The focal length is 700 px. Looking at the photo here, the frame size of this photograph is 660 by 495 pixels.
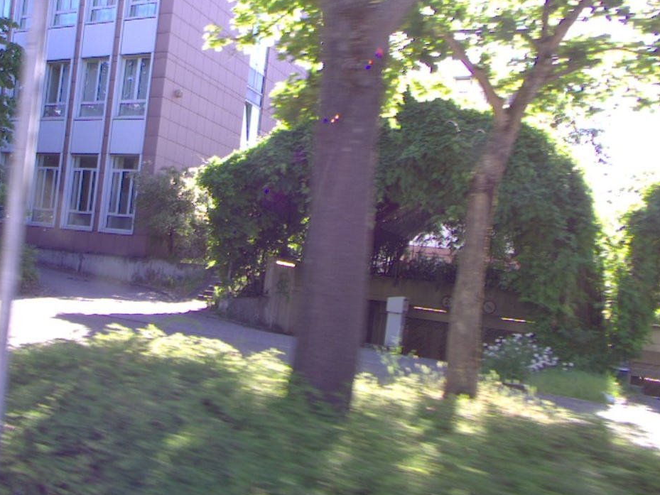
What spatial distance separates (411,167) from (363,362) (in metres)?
12.8

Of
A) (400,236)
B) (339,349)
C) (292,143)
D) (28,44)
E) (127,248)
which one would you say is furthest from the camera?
(400,236)

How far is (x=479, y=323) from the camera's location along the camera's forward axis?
824 centimetres

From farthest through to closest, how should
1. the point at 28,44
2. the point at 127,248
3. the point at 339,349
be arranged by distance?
the point at 127,248 > the point at 339,349 > the point at 28,44

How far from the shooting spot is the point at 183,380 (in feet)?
13.9

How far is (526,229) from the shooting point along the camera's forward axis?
15701 mm

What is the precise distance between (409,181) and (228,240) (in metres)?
5.25

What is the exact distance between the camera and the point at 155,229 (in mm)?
21741

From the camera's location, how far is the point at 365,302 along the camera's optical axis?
4.13 m

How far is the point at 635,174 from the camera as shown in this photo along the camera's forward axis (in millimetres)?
17855

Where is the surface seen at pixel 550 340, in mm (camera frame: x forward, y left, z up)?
(15608, -4456, -1880)

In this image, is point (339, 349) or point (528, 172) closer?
point (339, 349)

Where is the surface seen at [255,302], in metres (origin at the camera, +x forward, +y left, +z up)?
(19.77, 2.13, -1.51)

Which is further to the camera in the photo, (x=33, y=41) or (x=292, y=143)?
(x=292, y=143)

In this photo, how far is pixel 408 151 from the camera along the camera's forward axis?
16460mm

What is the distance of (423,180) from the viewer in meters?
16.7

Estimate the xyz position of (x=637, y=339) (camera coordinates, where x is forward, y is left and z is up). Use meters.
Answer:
(15.27, -5.96, -1.80)

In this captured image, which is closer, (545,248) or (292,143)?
(545,248)

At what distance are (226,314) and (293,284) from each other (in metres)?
4.13

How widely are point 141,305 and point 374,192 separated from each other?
49.0ft

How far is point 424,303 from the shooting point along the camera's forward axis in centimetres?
2772

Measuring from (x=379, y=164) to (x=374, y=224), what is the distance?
0.35 meters

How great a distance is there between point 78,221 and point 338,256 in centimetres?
2351
